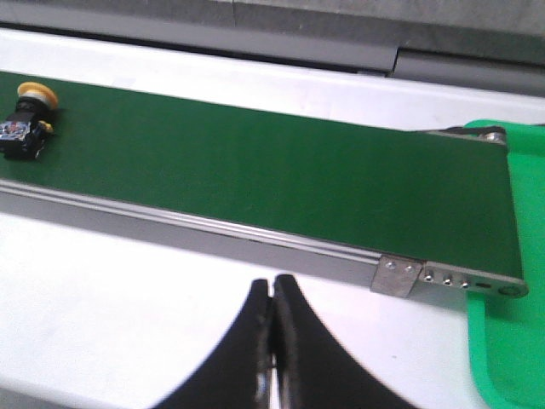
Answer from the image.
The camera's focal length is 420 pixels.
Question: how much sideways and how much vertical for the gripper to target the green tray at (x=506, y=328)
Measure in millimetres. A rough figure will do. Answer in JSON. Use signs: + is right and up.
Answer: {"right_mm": 203, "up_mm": -170}

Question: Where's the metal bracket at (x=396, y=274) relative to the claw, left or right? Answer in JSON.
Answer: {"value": "right"}

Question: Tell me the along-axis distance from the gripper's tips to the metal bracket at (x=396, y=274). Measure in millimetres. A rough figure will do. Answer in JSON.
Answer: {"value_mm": 218}

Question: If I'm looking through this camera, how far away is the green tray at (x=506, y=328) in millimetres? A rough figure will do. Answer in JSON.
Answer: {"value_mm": 372}

